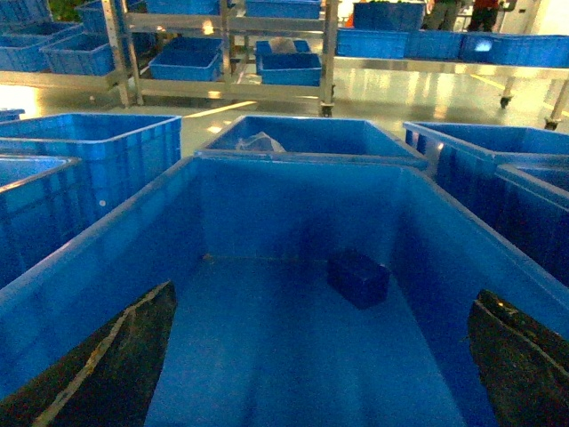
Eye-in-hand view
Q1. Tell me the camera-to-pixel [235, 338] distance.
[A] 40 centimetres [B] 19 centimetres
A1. A

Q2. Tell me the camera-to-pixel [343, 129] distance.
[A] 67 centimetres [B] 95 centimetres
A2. B

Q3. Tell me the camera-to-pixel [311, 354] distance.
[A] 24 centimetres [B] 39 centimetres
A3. B

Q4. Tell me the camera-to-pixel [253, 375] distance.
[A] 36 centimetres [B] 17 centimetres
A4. A

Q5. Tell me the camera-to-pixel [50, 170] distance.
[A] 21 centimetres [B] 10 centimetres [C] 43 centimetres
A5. C

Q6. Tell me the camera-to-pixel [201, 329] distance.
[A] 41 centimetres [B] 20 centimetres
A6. A

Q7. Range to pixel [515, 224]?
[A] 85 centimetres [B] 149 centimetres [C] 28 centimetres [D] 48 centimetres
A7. D

